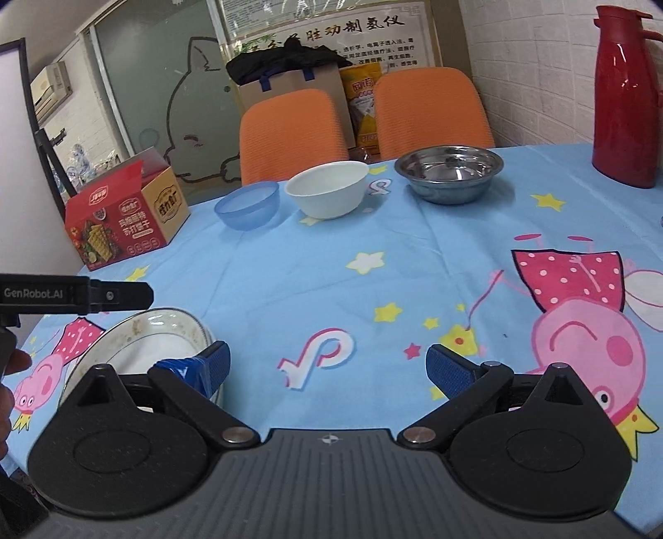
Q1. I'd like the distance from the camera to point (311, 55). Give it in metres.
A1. 1.020 metres

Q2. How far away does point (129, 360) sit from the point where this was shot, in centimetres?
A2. 24.9 centimetres

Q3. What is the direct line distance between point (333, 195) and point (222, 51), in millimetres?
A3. 1349 millimetres

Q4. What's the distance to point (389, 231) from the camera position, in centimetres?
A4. 35.4 centimetres

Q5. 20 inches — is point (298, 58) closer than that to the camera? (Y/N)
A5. N

